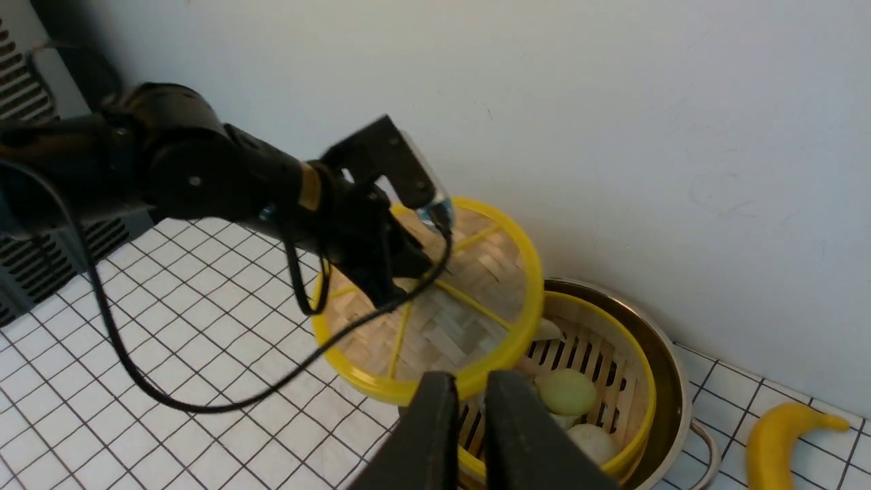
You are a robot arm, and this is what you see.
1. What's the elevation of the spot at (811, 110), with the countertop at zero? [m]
Approximately 0.311 m.
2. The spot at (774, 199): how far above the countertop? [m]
Approximately 0.223 m.
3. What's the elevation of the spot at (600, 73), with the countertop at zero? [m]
Approximately 0.307 m.
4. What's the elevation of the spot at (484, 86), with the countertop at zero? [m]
Approximately 0.266 m.
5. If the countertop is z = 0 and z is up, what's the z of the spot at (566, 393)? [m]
Approximately 0.057 m.
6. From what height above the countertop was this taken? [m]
Approximately 0.578 m.
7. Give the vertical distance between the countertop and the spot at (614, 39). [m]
Approximately 0.340 m.
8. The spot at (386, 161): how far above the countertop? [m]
Approximately 0.323 m.
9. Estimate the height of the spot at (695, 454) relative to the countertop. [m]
Approximately 0.000 m.
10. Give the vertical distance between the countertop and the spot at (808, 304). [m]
Approximately 0.119 m.
